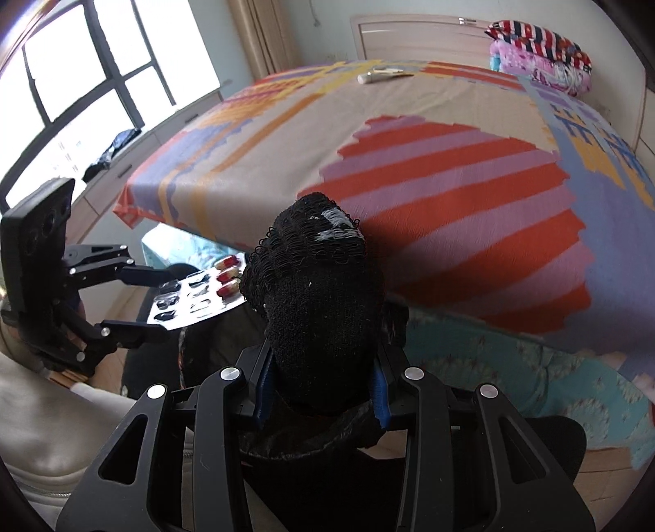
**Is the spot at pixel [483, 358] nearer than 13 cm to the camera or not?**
nope

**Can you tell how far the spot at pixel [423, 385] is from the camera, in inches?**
2.7 in

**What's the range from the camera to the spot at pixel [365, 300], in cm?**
9.2 cm

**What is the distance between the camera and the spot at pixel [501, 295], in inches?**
4.2 in

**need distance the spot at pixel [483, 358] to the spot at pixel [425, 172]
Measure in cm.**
29.2 cm

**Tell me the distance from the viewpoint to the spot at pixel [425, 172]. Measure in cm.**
14.2 cm

